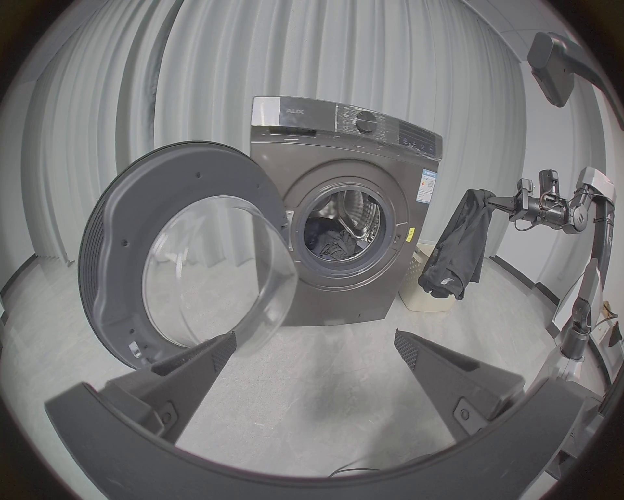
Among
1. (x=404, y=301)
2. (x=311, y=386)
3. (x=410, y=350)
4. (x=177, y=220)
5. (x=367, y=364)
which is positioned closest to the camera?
(x=410, y=350)

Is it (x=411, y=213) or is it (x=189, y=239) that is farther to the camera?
(x=411, y=213)

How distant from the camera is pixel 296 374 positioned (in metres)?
0.542

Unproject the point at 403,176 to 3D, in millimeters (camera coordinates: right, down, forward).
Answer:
(283, -228, 455)

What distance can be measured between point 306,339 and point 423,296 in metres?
0.660

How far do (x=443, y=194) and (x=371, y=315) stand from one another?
1118 mm

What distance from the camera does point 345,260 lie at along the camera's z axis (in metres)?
0.668

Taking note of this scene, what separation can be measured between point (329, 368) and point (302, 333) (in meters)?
0.197

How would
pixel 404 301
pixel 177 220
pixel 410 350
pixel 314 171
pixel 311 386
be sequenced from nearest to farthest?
1. pixel 410 350
2. pixel 177 220
3. pixel 314 171
4. pixel 311 386
5. pixel 404 301

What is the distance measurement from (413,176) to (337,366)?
0.737 metres

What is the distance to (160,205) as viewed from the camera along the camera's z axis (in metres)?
0.154

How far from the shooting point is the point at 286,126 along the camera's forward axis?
35.2cm

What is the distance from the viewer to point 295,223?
499 mm

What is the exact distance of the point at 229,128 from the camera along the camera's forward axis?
2.296 feet

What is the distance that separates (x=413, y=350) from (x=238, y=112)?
3.458 feet

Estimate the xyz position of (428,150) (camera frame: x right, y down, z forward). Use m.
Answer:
(0.366, -0.312, 0.411)

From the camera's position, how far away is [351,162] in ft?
1.412

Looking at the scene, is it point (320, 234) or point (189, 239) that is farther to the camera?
point (320, 234)

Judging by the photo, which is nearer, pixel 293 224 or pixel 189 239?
pixel 189 239

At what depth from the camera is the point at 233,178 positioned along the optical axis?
9.84 inches

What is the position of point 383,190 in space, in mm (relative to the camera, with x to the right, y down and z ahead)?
(226, -185, 481)

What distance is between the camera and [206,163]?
0.195 m

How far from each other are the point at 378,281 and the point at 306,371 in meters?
0.448
